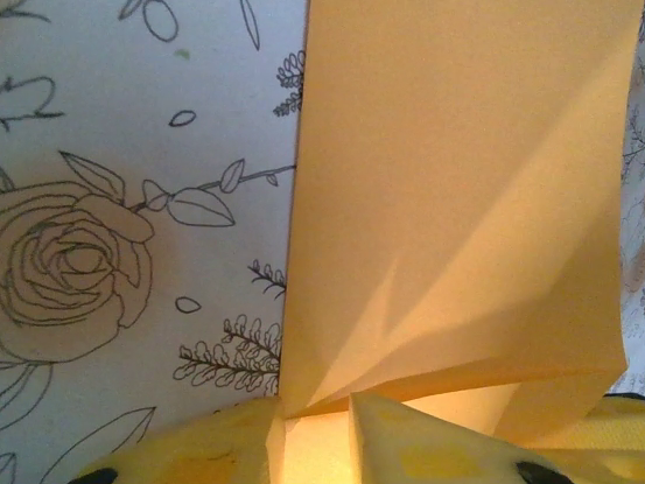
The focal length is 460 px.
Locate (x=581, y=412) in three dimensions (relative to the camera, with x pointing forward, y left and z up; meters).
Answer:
(0.141, -0.080, -0.053)

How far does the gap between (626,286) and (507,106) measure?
15.9 cm

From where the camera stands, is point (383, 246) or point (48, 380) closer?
point (48, 380)

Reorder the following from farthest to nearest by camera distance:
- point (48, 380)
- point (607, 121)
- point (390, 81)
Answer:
point (607, 121) → point (390, 81) → point (48, 380)

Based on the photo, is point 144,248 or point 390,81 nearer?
point 144,248

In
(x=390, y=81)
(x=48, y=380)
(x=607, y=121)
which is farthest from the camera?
(x=607, y=121)

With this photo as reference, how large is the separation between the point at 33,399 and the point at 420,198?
8.3cm

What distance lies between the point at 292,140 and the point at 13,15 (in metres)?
0.04

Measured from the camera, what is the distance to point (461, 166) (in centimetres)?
11.1

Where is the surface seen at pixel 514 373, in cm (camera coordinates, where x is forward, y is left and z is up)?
(14.0, -5.9, -4.1)

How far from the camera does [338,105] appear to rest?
3.39 inches

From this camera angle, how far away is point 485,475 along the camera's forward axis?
0.06 m

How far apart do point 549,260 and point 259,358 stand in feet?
0.33

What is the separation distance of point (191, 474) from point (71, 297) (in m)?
0.03

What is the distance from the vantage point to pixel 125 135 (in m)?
0.06

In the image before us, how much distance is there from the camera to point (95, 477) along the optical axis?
6.1 centimetres

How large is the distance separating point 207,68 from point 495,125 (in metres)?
0.08

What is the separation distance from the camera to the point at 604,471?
105 mm

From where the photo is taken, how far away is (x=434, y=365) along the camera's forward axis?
0.388 feet

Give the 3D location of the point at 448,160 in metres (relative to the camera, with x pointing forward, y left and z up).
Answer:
(0.108, -0.029, 0.019)

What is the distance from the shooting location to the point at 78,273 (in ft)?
0.21

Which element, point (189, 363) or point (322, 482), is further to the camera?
point (322, 482)

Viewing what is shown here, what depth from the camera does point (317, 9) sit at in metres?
0.08
